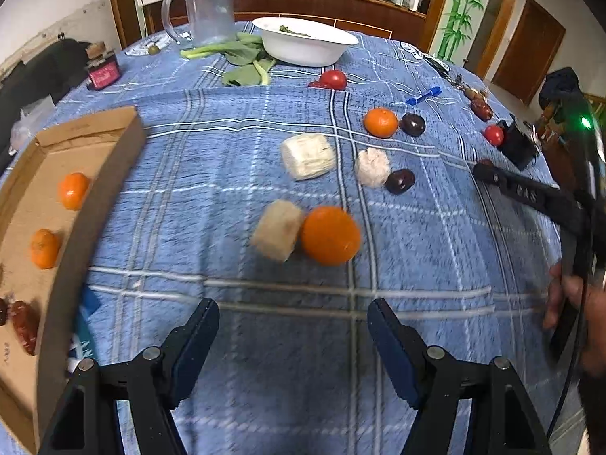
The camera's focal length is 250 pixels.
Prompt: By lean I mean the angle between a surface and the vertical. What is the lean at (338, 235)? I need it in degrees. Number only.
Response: 71

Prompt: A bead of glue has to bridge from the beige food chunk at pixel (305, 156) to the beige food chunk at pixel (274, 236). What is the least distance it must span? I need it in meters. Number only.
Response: 0.032

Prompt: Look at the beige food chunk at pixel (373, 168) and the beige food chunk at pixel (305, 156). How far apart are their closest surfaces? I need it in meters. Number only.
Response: 0.020

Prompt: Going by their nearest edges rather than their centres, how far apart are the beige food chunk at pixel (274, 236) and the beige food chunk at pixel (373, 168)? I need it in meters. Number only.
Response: 0.065

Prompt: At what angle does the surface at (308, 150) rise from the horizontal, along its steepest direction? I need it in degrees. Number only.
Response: 20

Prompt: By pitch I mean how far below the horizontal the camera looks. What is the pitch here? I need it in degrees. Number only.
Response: 60

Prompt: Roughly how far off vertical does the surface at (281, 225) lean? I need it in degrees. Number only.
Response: 87

